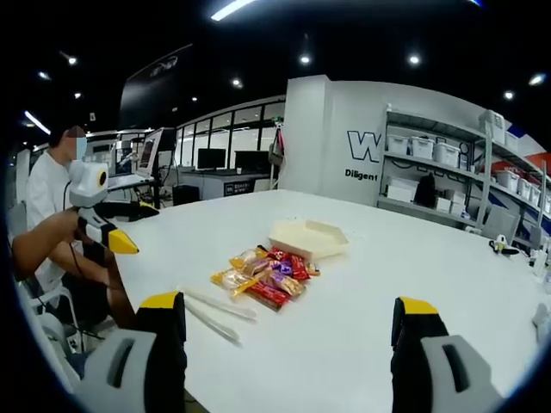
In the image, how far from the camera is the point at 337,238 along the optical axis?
1.596 ft

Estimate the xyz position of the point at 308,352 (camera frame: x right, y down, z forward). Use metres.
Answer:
(0.026, 0.162, 0.170)

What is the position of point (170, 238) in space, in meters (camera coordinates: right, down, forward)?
(-0.310, 0.061, 0.409)

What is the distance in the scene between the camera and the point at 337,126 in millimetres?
2504

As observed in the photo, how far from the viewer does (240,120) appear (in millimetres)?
3843

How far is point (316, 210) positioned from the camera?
0.845 metres

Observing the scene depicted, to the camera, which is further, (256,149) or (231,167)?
(231,167)

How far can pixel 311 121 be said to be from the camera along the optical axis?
97.11 inches

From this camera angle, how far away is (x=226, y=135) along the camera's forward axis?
4107 millimetres

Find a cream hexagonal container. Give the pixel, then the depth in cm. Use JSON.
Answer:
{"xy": [308, 238], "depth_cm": 48.9}

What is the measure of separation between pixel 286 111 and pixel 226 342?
10.091 feet

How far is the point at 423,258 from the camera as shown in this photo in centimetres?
41.2

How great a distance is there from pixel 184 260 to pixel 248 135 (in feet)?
13.223

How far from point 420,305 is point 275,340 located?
0.179m

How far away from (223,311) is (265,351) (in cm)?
8.8

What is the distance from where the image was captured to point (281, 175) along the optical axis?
9.450ft

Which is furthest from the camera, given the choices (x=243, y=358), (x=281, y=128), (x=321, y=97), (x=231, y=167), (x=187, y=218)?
(x=231, y=167)

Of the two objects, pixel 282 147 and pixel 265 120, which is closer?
pixel 282 147
